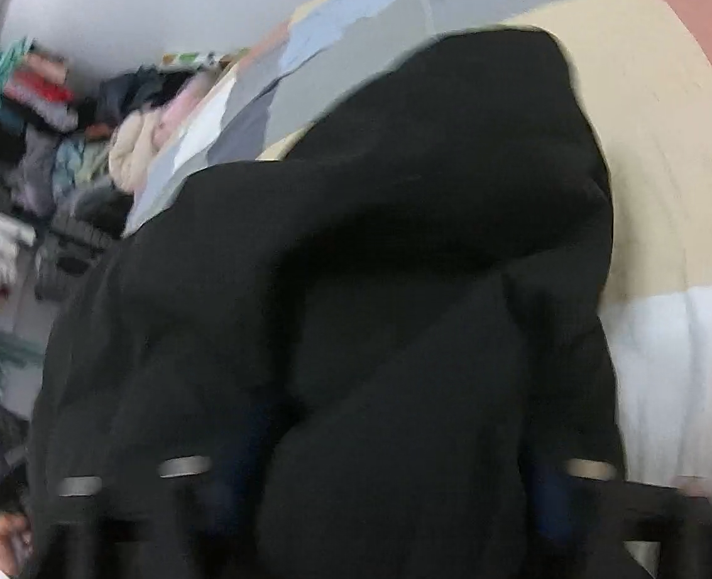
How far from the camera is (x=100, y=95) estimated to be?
147.2 centimetres

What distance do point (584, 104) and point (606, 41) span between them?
0.06 metres

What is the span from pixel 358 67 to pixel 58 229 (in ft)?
5.85

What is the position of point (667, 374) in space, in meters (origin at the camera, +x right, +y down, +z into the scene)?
(0.132, 0.036, 0.122)

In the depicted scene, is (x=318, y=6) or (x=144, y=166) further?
(x=144, y=166)

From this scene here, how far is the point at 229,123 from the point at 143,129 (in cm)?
125.9

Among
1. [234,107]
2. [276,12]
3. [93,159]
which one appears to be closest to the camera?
[234,107]

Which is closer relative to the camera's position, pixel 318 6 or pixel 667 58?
pixel 667 58

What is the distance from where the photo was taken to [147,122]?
58.21 inches

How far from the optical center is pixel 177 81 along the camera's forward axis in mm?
1512

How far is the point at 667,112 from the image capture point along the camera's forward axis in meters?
0.14

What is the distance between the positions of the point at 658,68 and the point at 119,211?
202.4 centimetres

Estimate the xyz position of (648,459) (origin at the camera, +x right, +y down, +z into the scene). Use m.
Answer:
(0.122, 0.073, 0.116)

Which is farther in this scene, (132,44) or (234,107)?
(132,44)

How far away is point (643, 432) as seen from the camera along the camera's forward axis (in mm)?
122

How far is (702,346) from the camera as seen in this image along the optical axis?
4.45 inches

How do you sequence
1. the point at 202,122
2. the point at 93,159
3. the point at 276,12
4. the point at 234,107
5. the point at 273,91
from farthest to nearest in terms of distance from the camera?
the point at 93,159, the point at 276,12, the point at 202,122, the point at 234,107, the point at 273,91

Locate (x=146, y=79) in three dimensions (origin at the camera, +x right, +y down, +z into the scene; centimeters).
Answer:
(-104.9, -102.1, 148.9)

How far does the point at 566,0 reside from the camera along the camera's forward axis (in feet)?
0.68

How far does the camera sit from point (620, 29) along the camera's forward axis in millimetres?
172

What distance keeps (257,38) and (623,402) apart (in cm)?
188.6

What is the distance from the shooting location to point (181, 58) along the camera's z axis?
1496 millimetres

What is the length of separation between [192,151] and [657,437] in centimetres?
80.1
